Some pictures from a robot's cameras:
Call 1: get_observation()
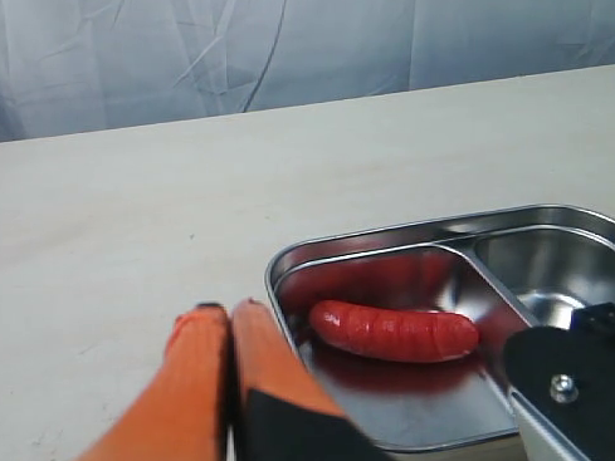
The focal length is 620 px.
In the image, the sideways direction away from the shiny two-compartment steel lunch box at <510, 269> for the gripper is left.
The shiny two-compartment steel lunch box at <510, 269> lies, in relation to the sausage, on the right side of it in the image.
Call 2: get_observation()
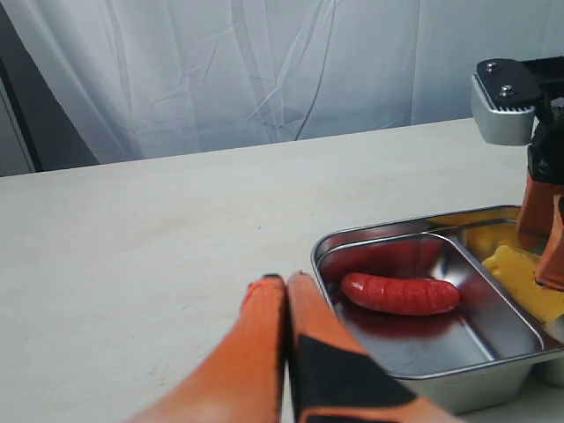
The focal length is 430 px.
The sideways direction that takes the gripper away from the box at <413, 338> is left.
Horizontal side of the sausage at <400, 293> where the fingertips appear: left
